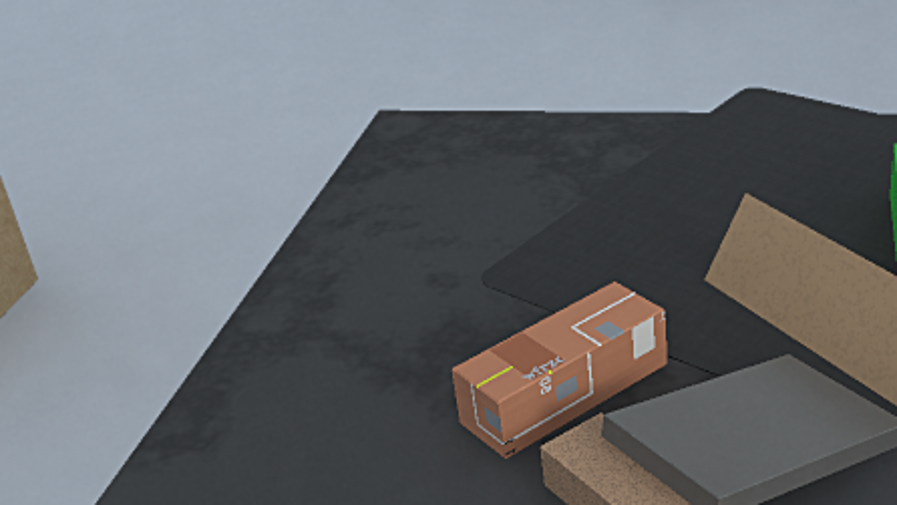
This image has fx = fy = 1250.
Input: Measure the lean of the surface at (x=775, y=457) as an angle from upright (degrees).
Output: 77 deg
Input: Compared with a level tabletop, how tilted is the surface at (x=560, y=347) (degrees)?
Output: 0 deg
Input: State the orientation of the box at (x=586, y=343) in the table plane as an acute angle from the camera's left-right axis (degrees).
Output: 35 deg
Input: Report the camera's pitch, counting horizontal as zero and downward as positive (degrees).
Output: 31 deg
